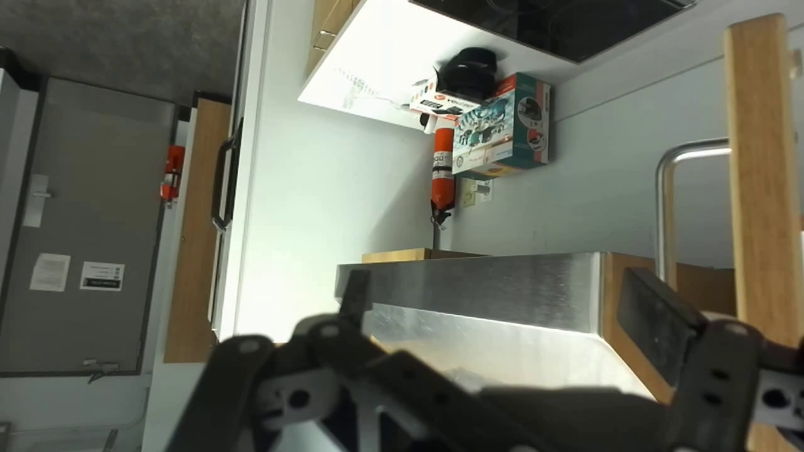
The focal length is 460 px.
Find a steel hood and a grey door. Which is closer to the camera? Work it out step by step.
Steel hood: at (465, 283), depth ≈ 59.8 cm
Grey door: at (107, 207), depth ≈ 392.2 cm
Comparison: 59.8 < 392.2
Closer: steel hood
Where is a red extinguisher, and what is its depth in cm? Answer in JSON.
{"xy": [443, 182], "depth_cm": 172.2}
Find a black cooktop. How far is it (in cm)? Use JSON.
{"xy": [553, 26], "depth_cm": 104.3}
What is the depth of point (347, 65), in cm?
133.1
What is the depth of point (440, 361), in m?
0.93
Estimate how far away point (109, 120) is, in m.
4.01
